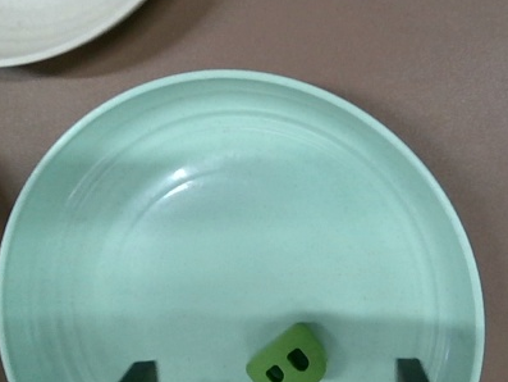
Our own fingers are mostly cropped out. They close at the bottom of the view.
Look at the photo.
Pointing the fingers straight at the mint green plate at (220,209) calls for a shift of 2.7 cm to the left and 4.6 cm up.
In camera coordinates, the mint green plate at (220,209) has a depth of 21.5 cm.
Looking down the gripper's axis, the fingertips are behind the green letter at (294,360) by 4.7 cm.
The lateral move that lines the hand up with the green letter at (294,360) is 0.5 cm to the right.
